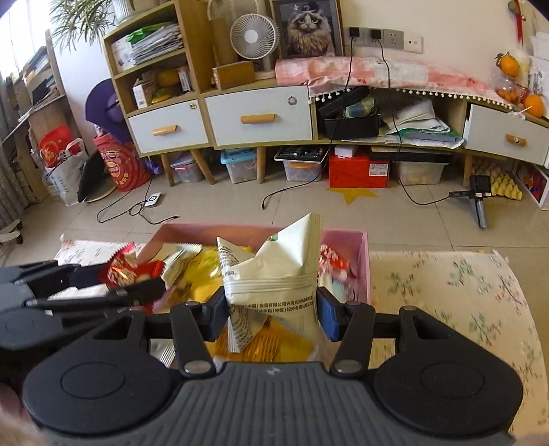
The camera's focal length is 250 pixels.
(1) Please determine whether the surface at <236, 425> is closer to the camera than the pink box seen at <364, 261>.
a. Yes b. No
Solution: a. Yes
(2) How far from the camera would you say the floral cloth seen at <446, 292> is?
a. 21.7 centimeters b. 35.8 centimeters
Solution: a. 21.7 centimeters
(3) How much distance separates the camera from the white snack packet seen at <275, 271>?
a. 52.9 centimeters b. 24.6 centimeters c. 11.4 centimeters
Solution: c. 11.4 centimeters
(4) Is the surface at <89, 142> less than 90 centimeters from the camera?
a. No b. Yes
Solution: a. No
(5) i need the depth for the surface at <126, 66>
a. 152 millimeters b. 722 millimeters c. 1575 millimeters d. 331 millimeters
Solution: b. 722 millimeters
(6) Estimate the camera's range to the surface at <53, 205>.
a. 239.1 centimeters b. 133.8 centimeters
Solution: b. 133.8 centimeters
